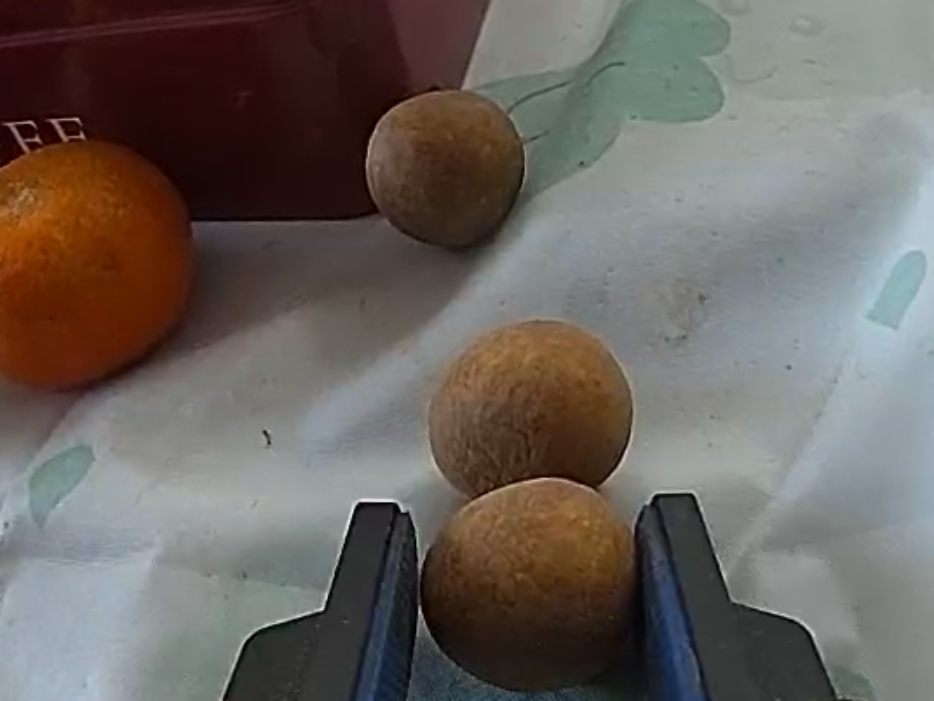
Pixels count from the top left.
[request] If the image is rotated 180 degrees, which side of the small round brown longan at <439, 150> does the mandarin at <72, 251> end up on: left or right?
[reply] right
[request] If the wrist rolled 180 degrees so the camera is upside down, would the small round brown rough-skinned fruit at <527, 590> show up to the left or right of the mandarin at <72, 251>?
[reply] left
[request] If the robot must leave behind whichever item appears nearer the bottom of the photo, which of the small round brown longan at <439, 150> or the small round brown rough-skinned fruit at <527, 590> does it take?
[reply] the small round brown longan
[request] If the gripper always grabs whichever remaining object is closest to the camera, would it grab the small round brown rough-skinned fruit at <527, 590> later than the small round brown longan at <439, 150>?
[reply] no
